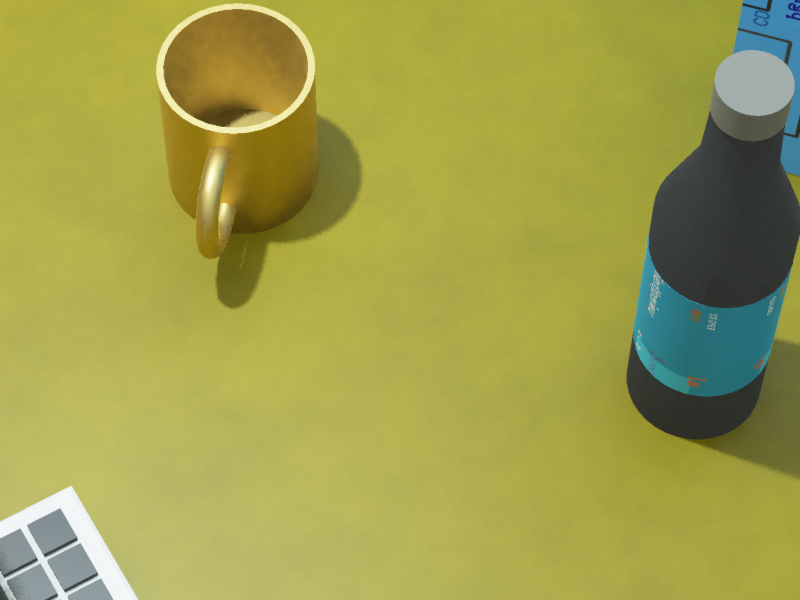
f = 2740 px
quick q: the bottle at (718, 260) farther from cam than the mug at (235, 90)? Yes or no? No
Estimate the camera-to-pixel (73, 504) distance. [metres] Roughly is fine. Approx. 1.2 m
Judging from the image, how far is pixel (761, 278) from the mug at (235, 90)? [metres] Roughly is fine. Approx. 0.3 m
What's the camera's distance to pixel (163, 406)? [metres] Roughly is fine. Approx. 1.2 m
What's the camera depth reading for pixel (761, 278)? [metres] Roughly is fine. Approx. 1.1 m
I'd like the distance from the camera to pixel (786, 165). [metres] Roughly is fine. Approx. 1.3 m
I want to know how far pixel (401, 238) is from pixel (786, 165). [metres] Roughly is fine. Approx. 0.2 m
